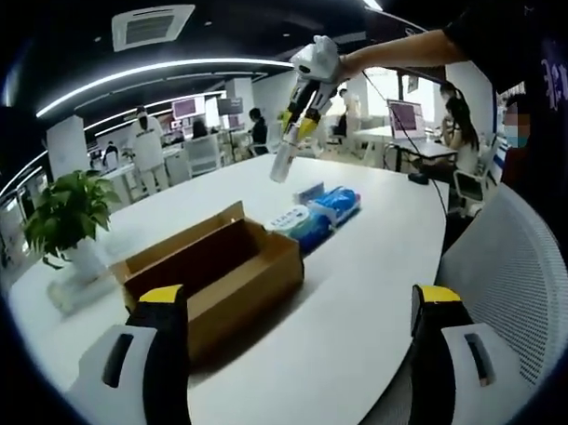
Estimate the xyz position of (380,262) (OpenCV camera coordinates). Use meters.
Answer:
(0.193, 0.104, 0.356)

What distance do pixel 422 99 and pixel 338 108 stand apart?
2330mm

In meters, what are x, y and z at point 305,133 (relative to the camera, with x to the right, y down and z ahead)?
(0.039, -0.146, 0.342)

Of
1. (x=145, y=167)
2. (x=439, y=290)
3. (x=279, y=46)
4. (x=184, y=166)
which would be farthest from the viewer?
(x=279, y=46)

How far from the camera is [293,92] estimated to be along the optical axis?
13.48 inches

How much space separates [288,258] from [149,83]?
228.38 inches

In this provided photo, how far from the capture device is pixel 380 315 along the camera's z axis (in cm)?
25.4

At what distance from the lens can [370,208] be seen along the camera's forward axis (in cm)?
54.6

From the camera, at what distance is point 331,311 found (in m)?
0.283

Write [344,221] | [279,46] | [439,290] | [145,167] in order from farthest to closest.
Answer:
[279,46] → [145,167] → [344,221] → [439,290]

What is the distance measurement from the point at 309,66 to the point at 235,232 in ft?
1.133

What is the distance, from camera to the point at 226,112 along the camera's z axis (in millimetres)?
3458

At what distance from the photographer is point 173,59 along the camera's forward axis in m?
2.774

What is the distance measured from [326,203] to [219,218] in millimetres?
290

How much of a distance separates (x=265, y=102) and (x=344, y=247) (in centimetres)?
708.6

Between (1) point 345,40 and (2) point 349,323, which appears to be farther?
(1) point 345,40

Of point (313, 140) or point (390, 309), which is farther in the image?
point (313, 140)

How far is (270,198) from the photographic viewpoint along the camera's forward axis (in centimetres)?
69.2

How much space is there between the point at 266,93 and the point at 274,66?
1.071 metres

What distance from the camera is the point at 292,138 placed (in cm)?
35.2

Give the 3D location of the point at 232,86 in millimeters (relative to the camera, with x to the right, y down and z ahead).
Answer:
(-1864, -4297, 5655)

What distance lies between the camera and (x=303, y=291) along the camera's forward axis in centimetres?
32.8

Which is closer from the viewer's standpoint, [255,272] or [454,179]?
[255,272]
